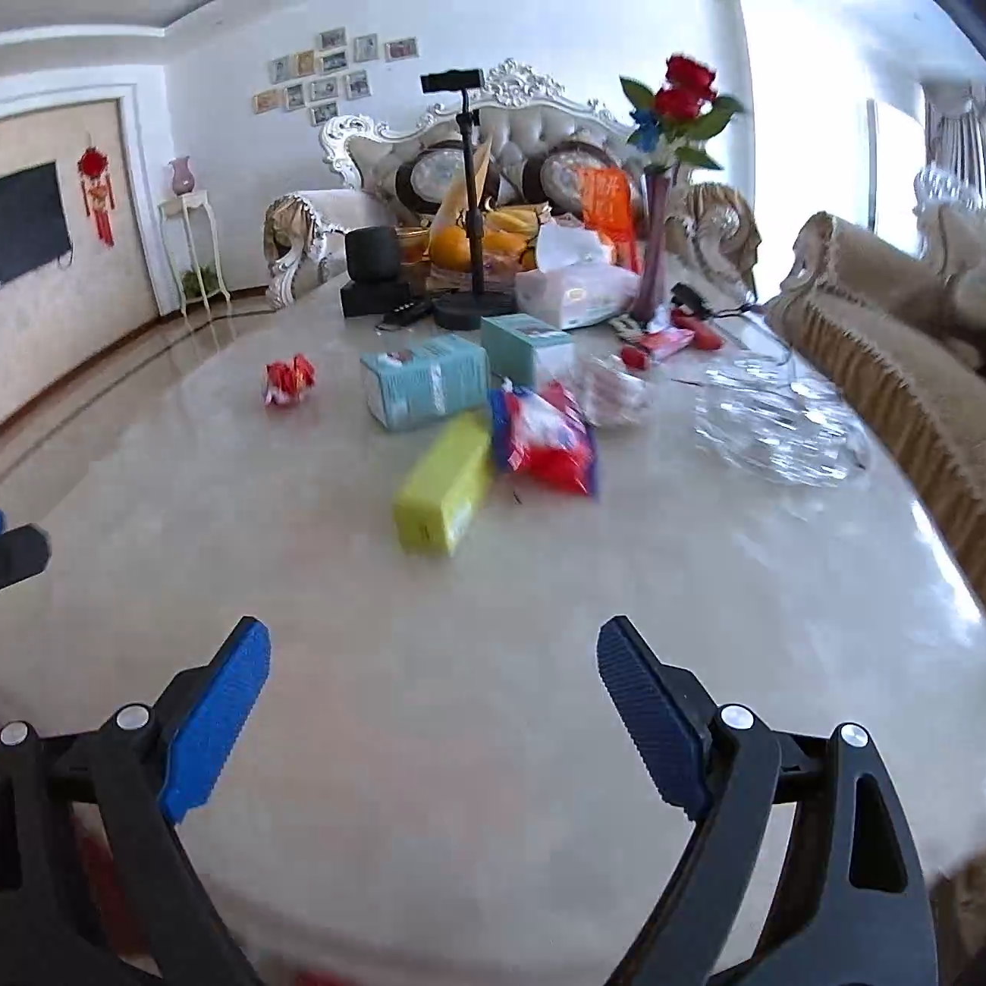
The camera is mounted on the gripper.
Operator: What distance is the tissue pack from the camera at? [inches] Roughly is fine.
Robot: 18 inches from the camera.
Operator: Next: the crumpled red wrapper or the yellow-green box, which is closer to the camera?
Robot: The yellow-green box, it seems.
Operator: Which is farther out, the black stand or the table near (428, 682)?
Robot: The black stand, I'd say.
